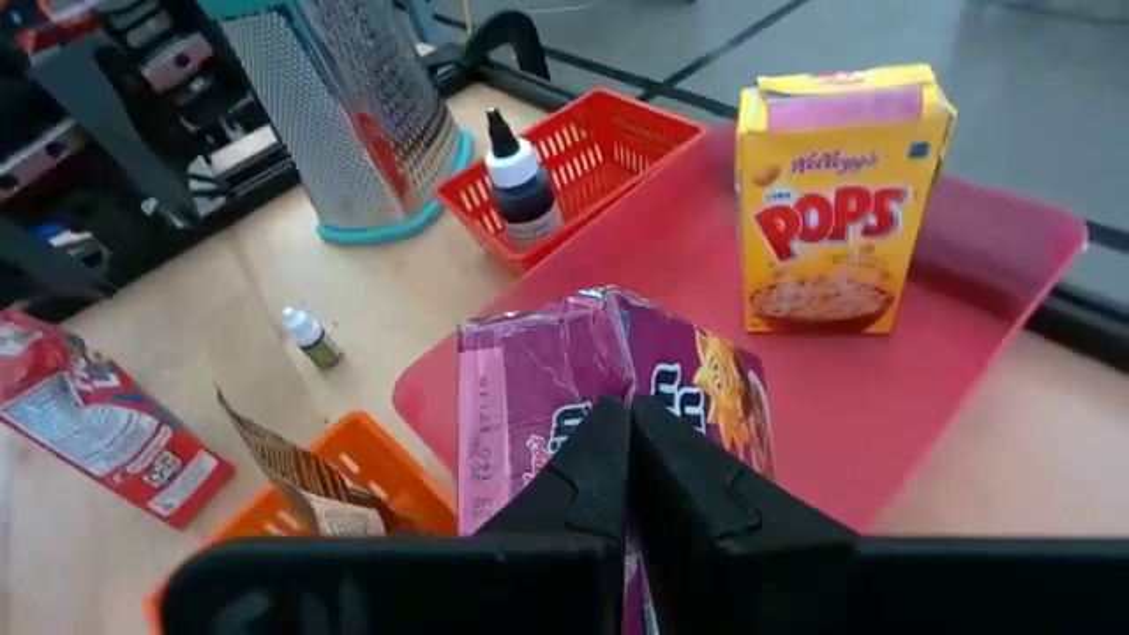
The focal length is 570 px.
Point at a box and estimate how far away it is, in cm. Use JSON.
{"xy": [840, 131], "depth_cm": 22.5}
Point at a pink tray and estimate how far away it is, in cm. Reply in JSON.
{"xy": [868, 390], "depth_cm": 27.8}
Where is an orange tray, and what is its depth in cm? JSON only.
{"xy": [371, 459], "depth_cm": 27.4}
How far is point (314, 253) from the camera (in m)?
0.473
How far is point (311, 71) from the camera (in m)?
0.373
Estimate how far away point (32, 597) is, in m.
0.312
